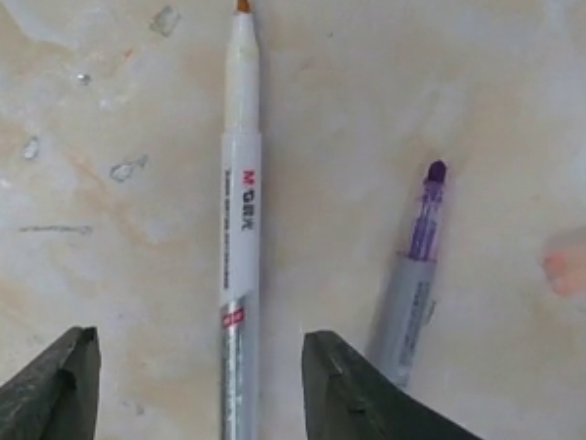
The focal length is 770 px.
Give the depth of the uncapped pen located at (238,265) relative to the camera. (Unit: cm)
~20.0 cm
Estimate the distance between the camera and the surface at (324,275). (Unit: cm)
~20.8 cm
how about the surface at (456,96), is it farther than 8 cm from the camera
Yes
What depth does the camera see the surface at (51,14) at? (Unit: cm)
~18.5 cm
Estimate the distance between the camera and the surface at (86,143). (Unit: cm)
~19.3 cm
